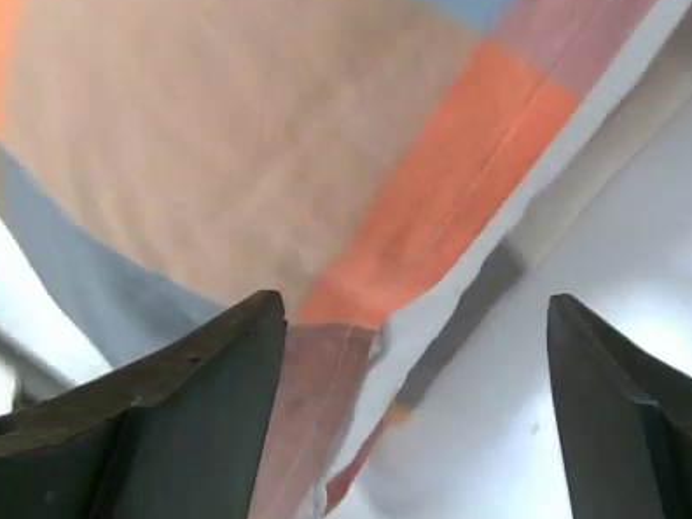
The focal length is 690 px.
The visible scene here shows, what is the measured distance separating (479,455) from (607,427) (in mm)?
246

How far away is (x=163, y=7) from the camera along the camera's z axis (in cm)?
18.0

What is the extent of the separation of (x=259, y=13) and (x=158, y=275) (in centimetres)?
9.1

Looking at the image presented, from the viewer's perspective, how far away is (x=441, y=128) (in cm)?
17.2

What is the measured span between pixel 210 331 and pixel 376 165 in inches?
3.04

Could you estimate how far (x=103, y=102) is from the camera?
201mm

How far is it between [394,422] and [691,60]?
8.89 inches

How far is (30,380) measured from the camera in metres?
0.673

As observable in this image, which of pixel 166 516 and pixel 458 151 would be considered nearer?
pixel 166 516

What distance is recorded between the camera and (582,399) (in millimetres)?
108

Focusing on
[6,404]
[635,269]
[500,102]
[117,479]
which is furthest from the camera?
[6,404]

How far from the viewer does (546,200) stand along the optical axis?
287 millimetres

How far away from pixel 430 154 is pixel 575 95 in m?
0.040

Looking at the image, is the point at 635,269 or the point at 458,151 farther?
the point at 635,269

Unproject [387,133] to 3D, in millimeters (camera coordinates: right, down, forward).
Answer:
(11, -33, 176)

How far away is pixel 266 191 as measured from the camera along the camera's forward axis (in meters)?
0.195

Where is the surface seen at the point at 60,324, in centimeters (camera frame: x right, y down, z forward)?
(-23.9, 5.4, 62.0)

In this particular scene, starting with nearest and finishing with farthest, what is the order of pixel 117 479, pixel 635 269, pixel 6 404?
pixel 117 479 < pixel 635 269 < pixel 6 404

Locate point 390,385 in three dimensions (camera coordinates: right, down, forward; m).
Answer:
(0.018, 0.049, 0.271)

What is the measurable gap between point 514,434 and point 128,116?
0.213 m

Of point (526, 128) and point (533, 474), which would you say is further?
point (533, 474)

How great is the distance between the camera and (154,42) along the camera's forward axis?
0.611 ft

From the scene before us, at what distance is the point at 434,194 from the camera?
0.181m
